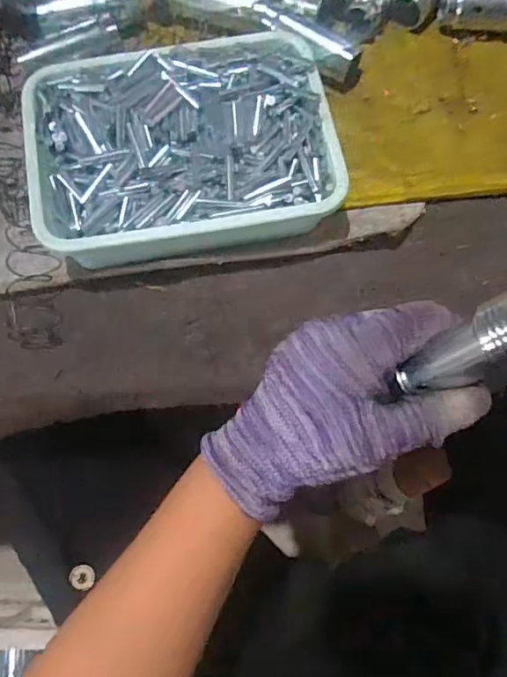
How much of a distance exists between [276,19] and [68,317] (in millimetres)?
241

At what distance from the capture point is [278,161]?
0.299 metres

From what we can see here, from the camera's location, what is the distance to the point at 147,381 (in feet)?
0.990

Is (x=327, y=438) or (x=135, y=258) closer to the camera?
(x=327, y=438)

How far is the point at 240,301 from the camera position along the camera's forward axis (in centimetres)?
31.2

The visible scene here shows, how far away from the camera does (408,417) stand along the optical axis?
23.4cm

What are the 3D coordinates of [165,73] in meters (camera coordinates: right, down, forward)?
(-0.050, -0.151, 0.302)

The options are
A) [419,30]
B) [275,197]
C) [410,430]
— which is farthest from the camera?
[419,30]

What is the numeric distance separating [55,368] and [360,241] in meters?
0.195

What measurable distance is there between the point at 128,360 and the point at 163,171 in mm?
109

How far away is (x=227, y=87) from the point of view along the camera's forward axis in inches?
12.05

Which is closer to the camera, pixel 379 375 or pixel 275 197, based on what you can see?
pixel 379 375

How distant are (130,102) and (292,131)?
92mm

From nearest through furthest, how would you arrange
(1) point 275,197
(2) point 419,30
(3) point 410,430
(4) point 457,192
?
(3) point 410,430 → (1) point 275,197 → (4) point 457,192 → (2) point 419,30

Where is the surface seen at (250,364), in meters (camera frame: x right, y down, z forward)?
(-0.002, 0.015, 0.305)

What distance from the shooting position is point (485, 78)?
0.369 metres

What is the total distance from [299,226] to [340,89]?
110 mm

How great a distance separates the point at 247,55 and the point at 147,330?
0.174 metres

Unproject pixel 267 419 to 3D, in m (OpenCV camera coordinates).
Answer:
(0.007, 0.039, 0.254)

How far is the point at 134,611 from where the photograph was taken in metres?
0.248

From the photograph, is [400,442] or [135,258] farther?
[135,258]

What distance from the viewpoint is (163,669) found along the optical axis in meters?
0.252

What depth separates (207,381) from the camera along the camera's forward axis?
0.986ft
